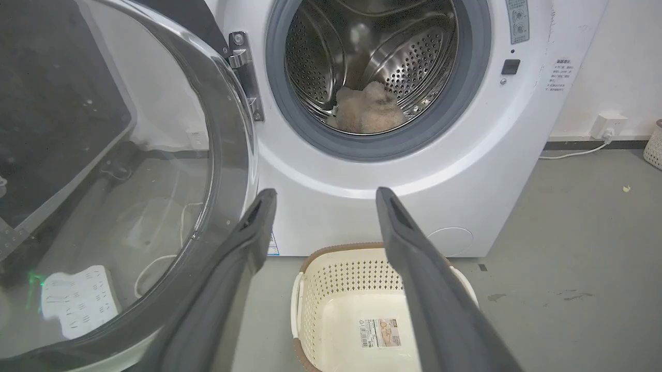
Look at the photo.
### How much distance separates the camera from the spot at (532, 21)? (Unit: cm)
33.9 centimetres

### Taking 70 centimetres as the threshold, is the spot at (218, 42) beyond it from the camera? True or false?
false

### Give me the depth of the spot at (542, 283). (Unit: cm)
60.3 centimetres

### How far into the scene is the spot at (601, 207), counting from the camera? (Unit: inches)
30.3 inches

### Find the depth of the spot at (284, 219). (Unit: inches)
22.3 inches

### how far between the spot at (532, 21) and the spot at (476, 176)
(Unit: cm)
25.3 centimetres

